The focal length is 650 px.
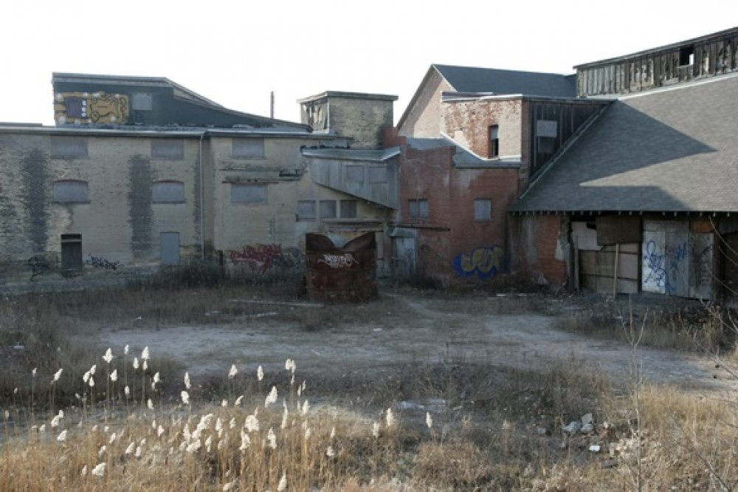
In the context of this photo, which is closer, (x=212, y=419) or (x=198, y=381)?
(x=212, y=419)

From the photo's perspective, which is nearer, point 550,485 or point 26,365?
point 550,485

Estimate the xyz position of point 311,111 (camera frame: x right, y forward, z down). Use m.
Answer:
(-3.09, 35.03, -7.23)

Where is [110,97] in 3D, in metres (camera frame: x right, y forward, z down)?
(-13.11, 32.88, -7.54)

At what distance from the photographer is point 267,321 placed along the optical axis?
18.0 m

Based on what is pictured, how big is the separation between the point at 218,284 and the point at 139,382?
1466 cm

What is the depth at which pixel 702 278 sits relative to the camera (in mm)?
18359

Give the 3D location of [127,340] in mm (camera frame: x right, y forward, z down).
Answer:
(-5688, 15266, 2232)

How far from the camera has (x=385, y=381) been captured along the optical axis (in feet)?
36.2

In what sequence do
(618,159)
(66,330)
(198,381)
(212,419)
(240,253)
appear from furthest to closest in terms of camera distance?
(240,253) > (618,159) > (66,330) > (198,381) > (212,419)

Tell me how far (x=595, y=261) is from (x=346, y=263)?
844cm

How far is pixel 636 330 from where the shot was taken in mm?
15305

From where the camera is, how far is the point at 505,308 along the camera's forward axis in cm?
1992

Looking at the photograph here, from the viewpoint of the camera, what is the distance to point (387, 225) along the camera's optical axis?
97.0 feet

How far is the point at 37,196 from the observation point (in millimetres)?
25719

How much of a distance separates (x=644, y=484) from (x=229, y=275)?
21.9m

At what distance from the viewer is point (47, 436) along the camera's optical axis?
8250 millimetres

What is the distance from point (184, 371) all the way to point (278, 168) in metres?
17.5

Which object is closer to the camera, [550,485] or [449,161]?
[550,485]

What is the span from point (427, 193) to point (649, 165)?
8.38m

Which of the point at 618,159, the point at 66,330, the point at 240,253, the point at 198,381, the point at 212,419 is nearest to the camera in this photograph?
the point at 212,419

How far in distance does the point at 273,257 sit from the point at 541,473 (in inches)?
862

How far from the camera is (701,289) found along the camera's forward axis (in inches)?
723
